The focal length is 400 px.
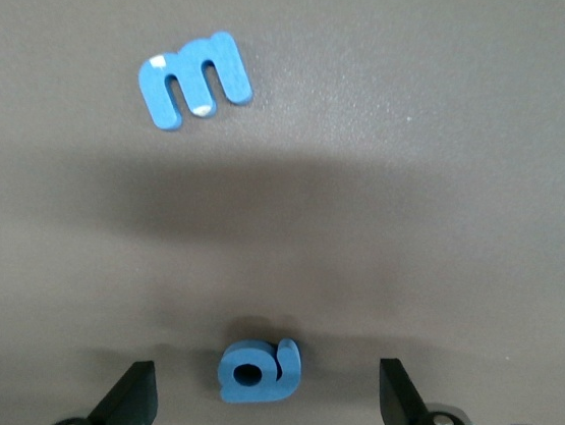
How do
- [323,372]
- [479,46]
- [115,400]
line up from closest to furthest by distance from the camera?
[115,400] < [479,46] < [323,372]

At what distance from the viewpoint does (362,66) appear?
0.14m

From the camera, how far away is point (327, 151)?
14.7 centimetres

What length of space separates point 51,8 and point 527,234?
19.4cm

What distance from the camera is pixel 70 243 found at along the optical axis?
0.507 ft

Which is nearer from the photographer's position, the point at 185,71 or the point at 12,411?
the point at 185,71

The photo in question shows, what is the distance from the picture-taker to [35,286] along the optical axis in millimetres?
158

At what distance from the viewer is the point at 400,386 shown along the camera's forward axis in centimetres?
12.2

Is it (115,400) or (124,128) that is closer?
(115,400)

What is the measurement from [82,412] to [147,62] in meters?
0.14

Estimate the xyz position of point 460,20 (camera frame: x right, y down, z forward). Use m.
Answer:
(0.063, -0.068, 0.139)

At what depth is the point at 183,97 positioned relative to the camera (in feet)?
0.47

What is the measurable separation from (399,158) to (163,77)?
0.09m

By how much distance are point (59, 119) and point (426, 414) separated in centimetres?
15.7

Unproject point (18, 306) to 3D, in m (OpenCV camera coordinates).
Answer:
(-0.106, 0.038, 0.159)

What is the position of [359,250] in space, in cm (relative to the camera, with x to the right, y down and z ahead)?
(3.0, 1.5, 15.3)

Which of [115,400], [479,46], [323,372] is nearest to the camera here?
[115,400]

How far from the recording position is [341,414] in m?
0.16

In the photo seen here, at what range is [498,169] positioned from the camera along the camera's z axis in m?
0.15

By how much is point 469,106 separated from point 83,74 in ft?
0.46

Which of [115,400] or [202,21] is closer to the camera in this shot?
[115,400]

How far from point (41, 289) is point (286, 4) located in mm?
144

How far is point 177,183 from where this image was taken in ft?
0.49
